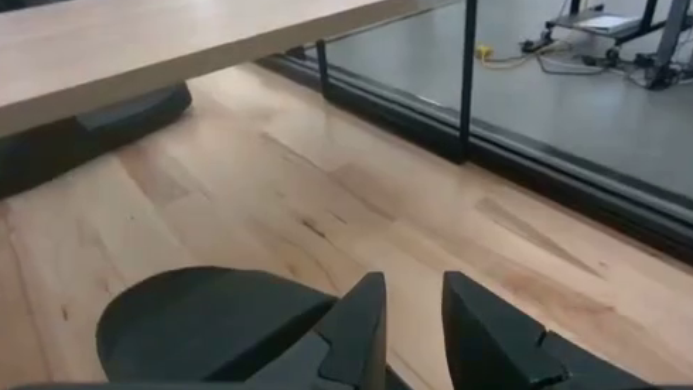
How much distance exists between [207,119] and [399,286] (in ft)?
1.08

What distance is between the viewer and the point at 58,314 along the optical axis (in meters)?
0.29

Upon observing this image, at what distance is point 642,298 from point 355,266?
0.557 feet

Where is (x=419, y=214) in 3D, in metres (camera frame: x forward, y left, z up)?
(0.338, -0.054, -0.014)

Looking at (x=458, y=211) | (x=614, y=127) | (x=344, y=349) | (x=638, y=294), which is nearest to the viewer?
(x=344, y=349)

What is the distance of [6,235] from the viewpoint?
0.36m

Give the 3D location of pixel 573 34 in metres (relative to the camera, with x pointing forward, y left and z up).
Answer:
(3.217, -1.611, 1.138)

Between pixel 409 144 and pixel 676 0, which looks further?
pixel 676 0

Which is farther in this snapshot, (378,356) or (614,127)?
(614,127)

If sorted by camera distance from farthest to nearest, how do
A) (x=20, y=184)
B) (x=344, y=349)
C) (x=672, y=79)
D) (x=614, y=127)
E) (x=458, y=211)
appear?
(x=672, y=79)
(x=614, y=127)
(x=20, y=184)
(x=458, y=211)
(x=344, y=349)

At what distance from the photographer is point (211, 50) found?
0.22 metres

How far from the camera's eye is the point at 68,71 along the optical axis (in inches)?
8.21

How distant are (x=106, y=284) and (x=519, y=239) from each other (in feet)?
0.90

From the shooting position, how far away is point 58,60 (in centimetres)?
22.4

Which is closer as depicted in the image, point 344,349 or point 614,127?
point 344,349

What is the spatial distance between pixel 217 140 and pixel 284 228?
0.566 ft

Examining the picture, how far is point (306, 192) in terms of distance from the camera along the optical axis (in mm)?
377

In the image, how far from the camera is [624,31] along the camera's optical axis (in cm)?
286.7

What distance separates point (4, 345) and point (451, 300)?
290 millimetres

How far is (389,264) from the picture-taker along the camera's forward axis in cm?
29.6

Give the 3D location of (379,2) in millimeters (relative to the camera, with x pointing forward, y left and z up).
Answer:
(264, -19, 109)

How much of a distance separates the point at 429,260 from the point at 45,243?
28.2 cm

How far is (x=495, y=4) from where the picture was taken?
12.708 ft
